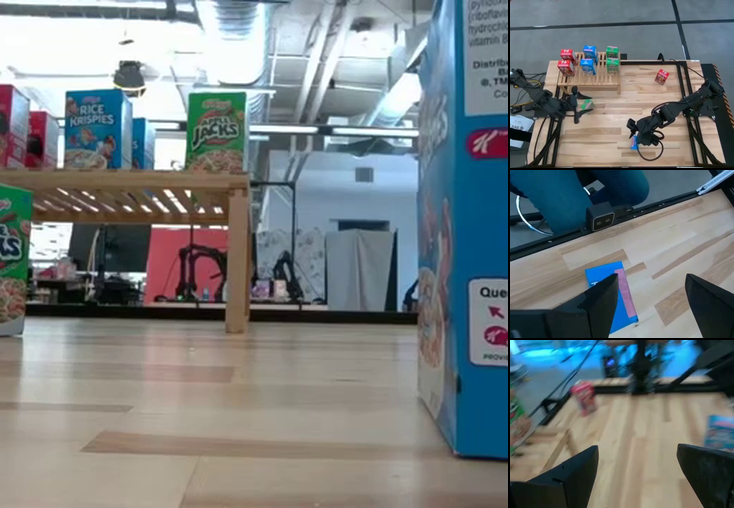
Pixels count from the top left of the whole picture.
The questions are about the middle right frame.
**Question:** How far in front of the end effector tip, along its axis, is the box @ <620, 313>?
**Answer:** 3.1 centimeters

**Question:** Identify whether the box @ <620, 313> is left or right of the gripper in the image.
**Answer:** Left

